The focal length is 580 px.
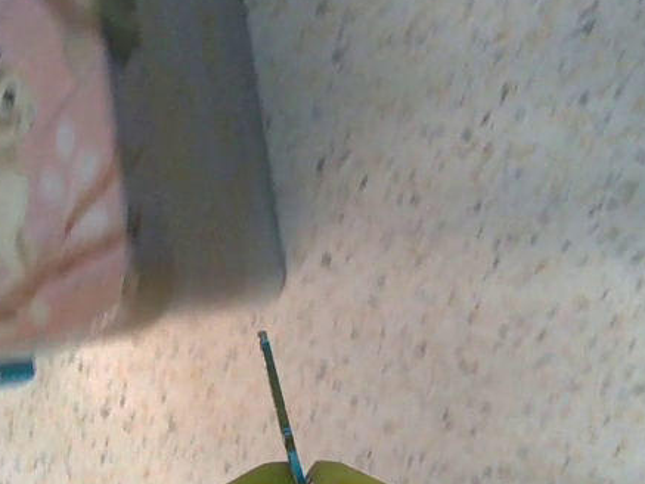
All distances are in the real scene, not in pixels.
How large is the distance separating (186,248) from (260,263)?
0.046 m

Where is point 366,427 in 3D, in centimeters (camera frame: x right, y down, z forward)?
(1.4, 6.1, 18.6)

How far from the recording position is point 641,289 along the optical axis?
0.162 m

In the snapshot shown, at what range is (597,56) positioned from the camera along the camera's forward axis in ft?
0.556

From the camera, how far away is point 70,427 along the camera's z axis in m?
0.228

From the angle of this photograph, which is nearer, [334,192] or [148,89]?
[148,89]

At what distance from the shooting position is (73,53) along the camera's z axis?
125 millimetres

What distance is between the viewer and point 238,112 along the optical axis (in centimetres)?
18.3

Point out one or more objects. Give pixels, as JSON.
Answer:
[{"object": "key", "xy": [279, 399]}]

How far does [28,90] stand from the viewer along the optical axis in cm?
12.9

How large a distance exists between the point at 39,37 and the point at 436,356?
13.8 centimetres

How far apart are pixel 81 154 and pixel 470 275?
4.51 inches

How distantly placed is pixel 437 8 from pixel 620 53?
0.180ft

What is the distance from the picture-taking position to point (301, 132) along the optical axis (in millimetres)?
199

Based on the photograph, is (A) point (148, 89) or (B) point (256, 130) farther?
(B) point (256, 130)

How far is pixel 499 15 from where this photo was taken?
17.9 centimetres

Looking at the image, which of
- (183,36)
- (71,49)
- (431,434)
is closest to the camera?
(71,49)

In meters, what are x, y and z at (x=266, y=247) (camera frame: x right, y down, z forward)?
(-0.018, 0.002, 0.188)
